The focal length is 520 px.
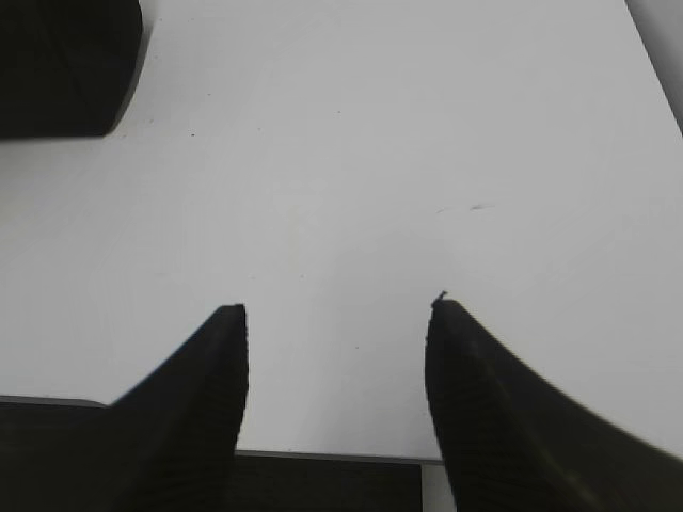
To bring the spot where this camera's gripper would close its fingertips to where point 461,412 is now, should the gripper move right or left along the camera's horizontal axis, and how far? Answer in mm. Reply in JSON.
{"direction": "right", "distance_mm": 23}

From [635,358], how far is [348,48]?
33.3 centimetres

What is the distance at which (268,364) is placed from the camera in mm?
320

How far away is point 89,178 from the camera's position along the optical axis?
0.401 metres

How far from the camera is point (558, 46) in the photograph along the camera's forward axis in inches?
18.20

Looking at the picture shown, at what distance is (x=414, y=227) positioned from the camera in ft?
1.209

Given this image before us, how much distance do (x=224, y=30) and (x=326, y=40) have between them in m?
0.095

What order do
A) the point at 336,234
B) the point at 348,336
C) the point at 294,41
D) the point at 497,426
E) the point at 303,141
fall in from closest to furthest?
the point at 497,426
the point at 348,336
the point at 336,234
the point at 303,141
the point at 294,41

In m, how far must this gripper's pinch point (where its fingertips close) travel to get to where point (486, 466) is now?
0.046

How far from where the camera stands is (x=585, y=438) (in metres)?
0.070

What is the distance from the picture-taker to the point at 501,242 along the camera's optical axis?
0.360 metres

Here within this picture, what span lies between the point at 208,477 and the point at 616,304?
0.313 meters

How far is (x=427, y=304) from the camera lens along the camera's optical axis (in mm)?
337

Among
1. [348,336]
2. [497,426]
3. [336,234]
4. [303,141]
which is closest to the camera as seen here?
[497,426]

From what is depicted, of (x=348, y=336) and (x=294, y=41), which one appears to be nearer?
(x=348, y=336)

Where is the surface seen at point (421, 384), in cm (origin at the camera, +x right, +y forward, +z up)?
(4.6, 31.0, -8.7)

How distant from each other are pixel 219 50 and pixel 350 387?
0.325 meters

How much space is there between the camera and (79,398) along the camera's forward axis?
0.312 m

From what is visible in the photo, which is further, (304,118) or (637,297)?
(304,118)

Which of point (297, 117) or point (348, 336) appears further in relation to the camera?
point (297, 117)

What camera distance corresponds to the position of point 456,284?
1.129 feet

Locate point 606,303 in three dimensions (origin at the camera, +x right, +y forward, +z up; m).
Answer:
(0.167, 0.335, -0.042)

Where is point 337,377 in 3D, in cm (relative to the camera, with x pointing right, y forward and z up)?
(-0.4, 31.4, -8.4)

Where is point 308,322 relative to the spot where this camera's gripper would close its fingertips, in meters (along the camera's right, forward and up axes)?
(-0.021, 0.212, -0.029)

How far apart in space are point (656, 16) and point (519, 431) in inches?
21.46

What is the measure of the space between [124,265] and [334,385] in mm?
167

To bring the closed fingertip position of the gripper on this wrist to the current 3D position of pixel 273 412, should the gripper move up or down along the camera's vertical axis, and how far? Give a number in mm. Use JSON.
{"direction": "down", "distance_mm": 76}
